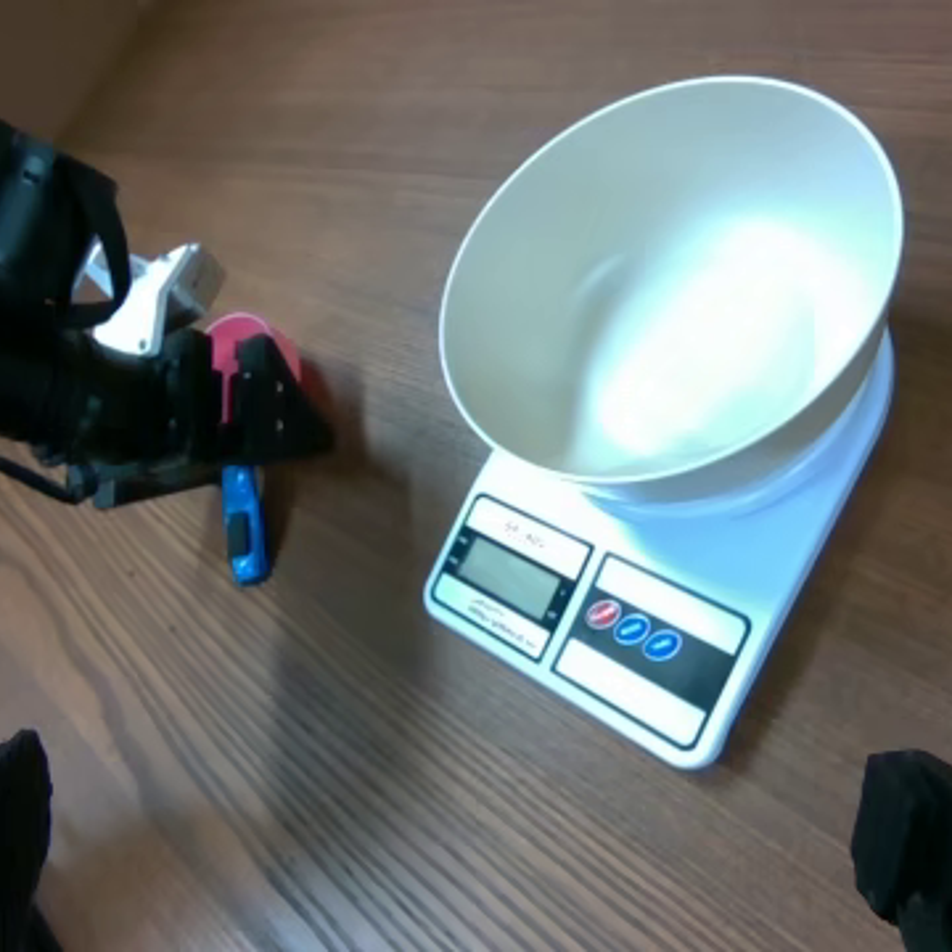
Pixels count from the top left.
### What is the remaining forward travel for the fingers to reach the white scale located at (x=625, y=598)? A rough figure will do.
9 inches

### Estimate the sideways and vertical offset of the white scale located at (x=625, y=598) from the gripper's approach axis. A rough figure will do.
right by 2 inches, down by 5 inches

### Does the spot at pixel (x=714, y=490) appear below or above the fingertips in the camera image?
above

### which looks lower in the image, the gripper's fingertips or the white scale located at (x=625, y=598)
the gripper's fingertips

